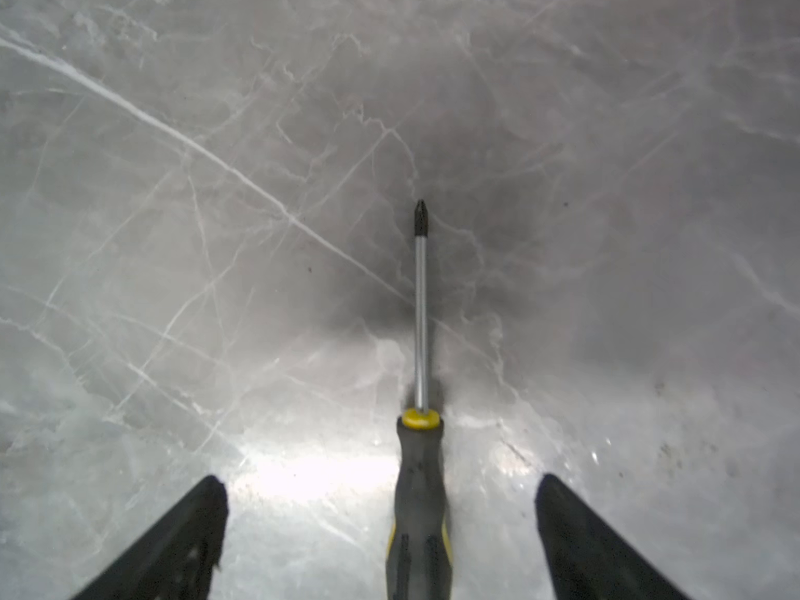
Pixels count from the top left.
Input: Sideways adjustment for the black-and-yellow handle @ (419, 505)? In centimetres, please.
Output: 1.7 centimetres right.
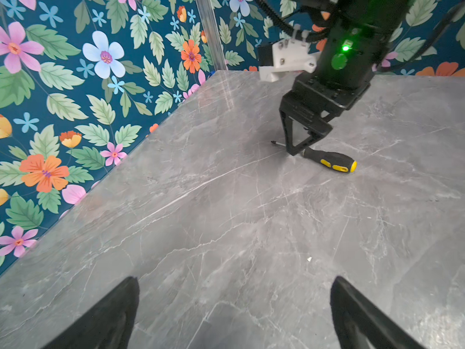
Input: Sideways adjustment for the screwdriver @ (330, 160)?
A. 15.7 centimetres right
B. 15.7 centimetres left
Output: A. 15.7 centimetres right
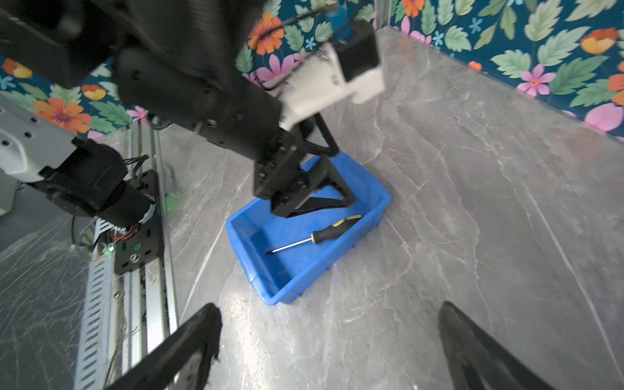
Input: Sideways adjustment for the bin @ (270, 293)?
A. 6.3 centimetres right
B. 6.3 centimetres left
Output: B. 6.3 centimetres left
